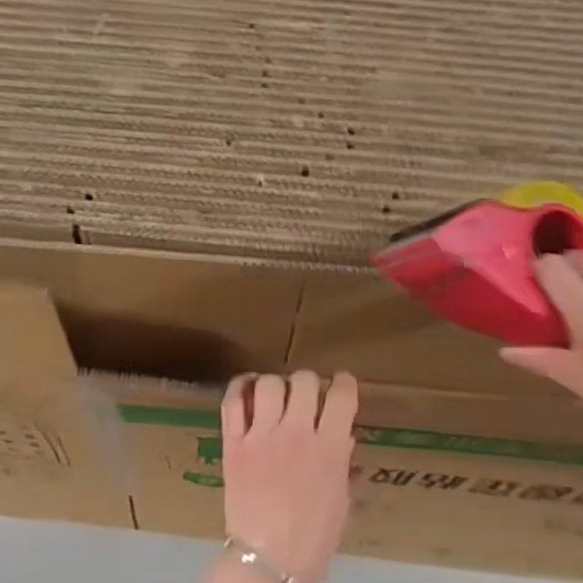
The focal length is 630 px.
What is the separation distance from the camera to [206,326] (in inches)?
23.86

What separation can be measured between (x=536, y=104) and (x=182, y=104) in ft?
1.053

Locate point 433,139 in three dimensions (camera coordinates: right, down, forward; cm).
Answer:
(12.5, -13.9, 56.4)

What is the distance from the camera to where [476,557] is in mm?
1201

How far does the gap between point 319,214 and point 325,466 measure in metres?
0.210

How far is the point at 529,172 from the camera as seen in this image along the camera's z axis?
0.564 m

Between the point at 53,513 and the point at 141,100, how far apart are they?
0.848m

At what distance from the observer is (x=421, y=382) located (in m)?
0.738

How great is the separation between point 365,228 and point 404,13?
23.0 centimetres

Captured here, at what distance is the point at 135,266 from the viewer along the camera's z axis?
544 mm

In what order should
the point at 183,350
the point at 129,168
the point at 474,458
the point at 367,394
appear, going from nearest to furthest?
the point at 129,168
the point at 183,350
the point at 367,394
the point at 474,458

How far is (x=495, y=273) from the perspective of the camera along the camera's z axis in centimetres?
43.0

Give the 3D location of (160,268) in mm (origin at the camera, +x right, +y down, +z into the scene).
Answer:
(-116, -22, 544)

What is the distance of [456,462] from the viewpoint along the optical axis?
92.1cm

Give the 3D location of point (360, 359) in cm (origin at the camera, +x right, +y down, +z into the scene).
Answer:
(7.4, 7.1, 74.8)

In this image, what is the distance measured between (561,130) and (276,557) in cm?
42.7

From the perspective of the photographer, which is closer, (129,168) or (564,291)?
(564,291)

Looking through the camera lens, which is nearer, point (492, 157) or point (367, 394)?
point (492, 157)

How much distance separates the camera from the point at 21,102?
53.4cm

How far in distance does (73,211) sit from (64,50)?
0.535 feet

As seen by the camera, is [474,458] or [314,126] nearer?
[314,126]

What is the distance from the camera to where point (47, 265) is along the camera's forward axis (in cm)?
52.5

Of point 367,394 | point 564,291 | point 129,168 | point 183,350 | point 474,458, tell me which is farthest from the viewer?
point 474,458
